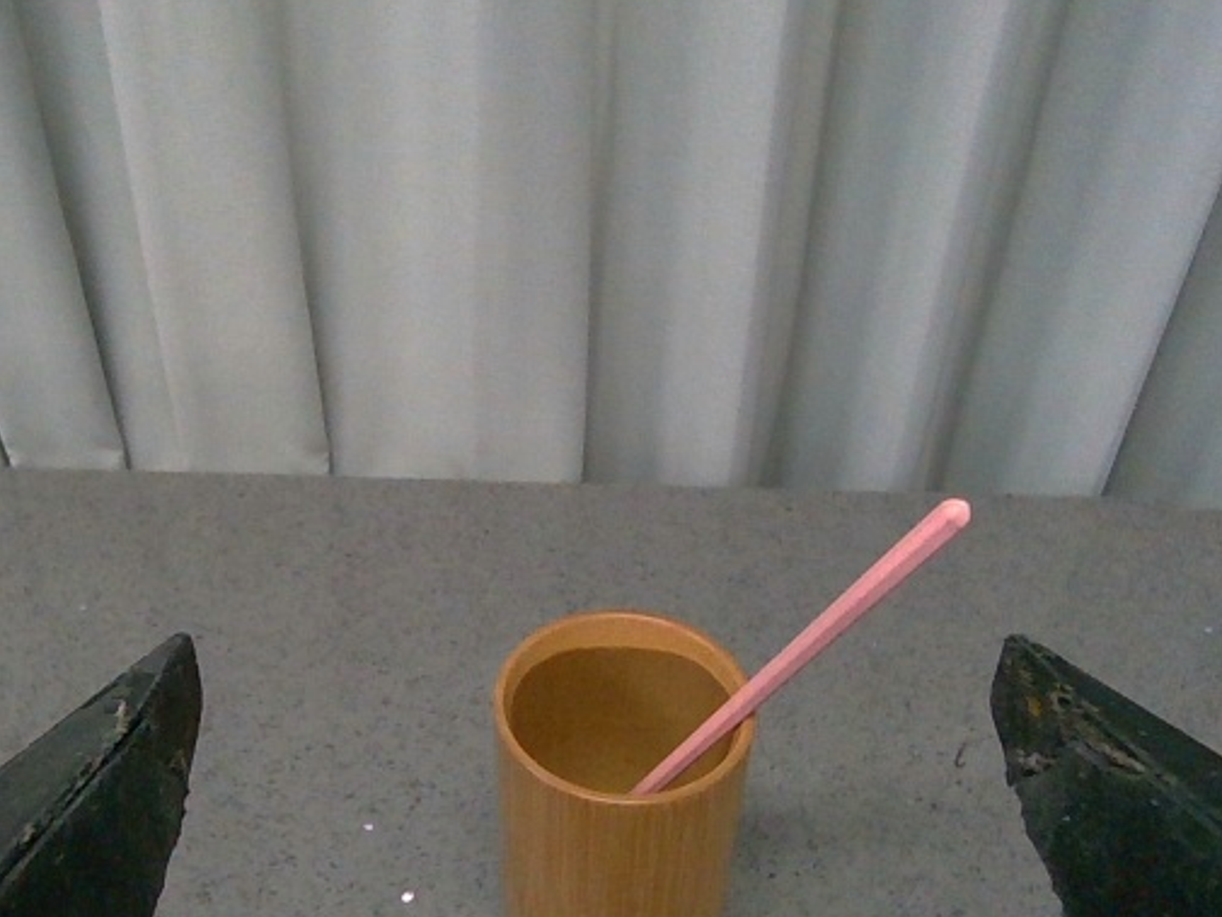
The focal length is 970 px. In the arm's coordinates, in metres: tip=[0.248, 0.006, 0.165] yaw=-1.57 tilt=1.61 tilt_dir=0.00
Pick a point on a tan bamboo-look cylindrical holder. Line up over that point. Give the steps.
Tan bamboo-look cylindrical holder: at (618, 896)
Where the gripper would land: below the picture
Offset right in the picture ≈ 0.022 m
Offset up in the picture ≈ 0.118 m
Picture right, in the arm's axes = (cos(yaw), sin(yaw)) = (cos(-1.57), sin(-1.57)) = (0.001, -1.000)
Picture up, in the arm's axes = (-sin(yaw), cos(yaw)) = (1.000, 0.001)
Move = offset right × picture right + offset up × picture up = 0.022 × (0.001, -1.000) + 0.118 × (1.000, 0.001) = (0.118, -0.022) m
New position = tip + move = (0.248, 0.006) + (0.118, -0.022) = (0.366, -0.016) m
Length of the move = √(0.118² + (-0.022)²) = 0.120 m
Already lined up (within 0.02 m)? 0.120 ≥ 0.02, so no
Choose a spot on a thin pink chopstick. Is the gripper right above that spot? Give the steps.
Thin pink chopstick: at (819, 632)
Where the gripper would land: below the picture
Offset right in the picture ≈ 0.077 m
Offset up in the picture ≈ 0.132 m
Picture right, in the arm's axes = (cos(yaw), sin(yaw)) = (cos(-1.57), sin(-1.57)) = (0.001, -1.000)
Picture up, in the arm's axes = (-sin(yaw), cos(yaw)) = (1.000, 0.001)
Move = offset right × picture right + offset up × picture up = 0.077 × (0.001, -1.000) + 0.132 × (1.000, 0.001) = (0.132, -0.077) m
New position = tip + move = (0.248, 0.006) + (0.132, -0.077) = (0.380, -0.071) m
Length of the move = √(0.132² + (-0.077)²) = 0.153 m
Lined up (within 0.02 m)? 0.153 ≥ 0.02, so no
